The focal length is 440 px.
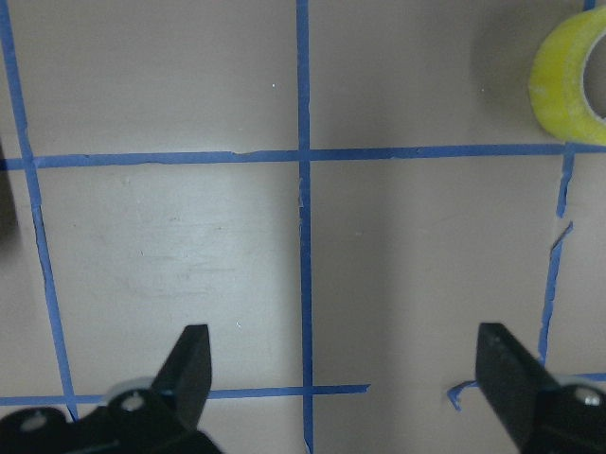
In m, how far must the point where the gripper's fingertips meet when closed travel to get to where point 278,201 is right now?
0.249

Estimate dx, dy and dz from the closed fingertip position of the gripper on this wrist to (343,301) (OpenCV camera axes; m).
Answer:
(0.020, 0.034, 0.267)

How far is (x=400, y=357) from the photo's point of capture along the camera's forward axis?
44.5cm

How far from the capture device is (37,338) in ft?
1.387

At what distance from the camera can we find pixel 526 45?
1.222 ft

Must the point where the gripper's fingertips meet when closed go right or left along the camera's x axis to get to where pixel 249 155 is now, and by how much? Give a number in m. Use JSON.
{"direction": "left", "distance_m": 0.065}

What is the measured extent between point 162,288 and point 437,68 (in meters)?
0.315

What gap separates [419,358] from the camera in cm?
44.7

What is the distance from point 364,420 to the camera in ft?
1.519

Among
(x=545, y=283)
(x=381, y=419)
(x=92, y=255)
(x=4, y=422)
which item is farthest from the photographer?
(x=381, y=419)

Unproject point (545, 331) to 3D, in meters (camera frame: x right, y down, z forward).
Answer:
(0.236, 0.107, 0.445)

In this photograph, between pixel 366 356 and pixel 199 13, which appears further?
pixel 366 356

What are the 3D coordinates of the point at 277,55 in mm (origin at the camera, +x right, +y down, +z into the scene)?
(-27, -141, 365)

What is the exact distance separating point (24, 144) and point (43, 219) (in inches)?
2.63

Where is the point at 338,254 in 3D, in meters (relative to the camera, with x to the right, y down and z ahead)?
(0.026, 0.027, 0.414)

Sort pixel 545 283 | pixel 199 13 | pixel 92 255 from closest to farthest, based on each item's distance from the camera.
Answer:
pixel 199 13
pixel 92 255
pixel 545 283

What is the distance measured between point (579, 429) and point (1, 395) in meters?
0.519

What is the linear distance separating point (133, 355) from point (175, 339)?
0.045m

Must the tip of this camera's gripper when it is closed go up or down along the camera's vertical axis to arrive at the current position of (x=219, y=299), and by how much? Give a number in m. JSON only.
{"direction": "down", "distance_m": 0.031}

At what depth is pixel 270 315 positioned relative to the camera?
42.7cm

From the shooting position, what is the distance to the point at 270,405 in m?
0.453

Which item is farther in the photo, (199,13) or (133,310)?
(133,310)

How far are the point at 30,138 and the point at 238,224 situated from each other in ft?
0.618

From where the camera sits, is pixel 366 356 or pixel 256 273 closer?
pixel 256 273

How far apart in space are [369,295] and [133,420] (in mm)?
348

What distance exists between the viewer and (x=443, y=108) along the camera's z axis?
0.382 m

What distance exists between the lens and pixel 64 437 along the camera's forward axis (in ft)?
0.305
